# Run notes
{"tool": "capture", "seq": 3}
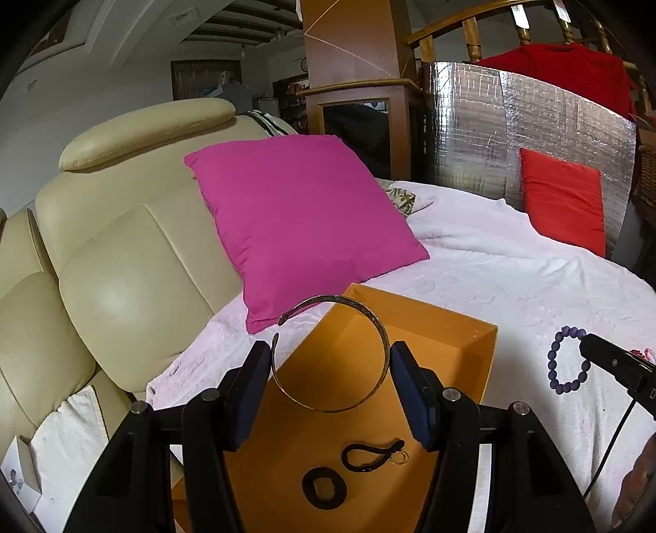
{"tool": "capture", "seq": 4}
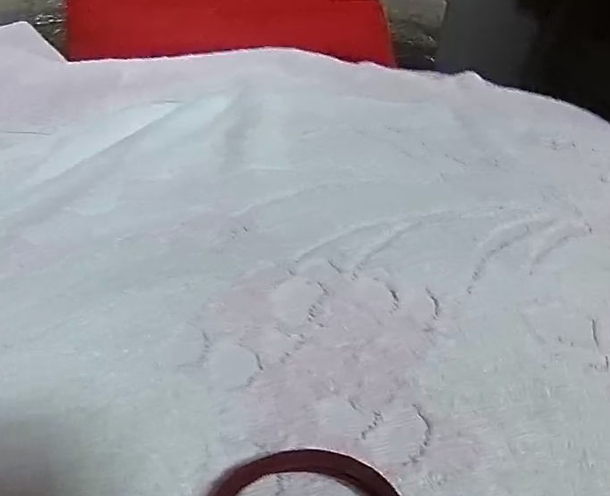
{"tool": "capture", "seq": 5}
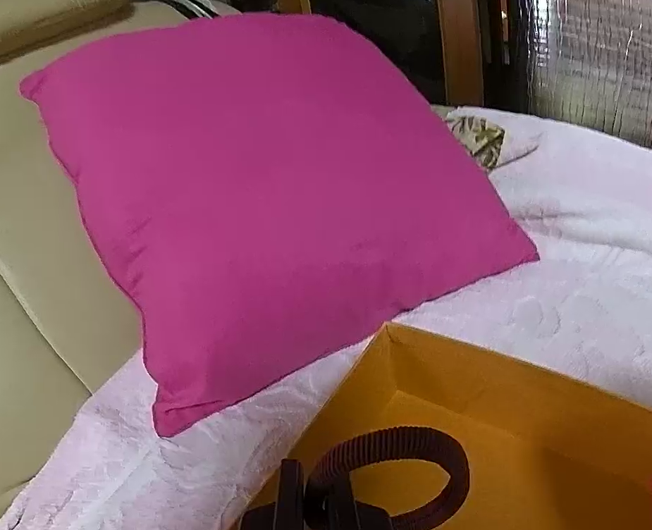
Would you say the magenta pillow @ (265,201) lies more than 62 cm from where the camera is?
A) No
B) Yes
A
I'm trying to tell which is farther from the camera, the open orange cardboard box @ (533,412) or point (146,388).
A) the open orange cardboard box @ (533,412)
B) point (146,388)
B
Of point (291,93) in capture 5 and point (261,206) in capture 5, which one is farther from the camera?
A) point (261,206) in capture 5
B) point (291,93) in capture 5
B
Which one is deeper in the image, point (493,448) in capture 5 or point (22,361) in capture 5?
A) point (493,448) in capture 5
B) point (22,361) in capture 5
B
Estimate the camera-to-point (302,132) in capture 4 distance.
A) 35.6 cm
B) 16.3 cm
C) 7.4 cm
A
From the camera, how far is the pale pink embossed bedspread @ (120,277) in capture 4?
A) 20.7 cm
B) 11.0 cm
A
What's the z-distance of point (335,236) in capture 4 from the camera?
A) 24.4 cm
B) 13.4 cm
A
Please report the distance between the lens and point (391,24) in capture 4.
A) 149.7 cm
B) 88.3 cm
B
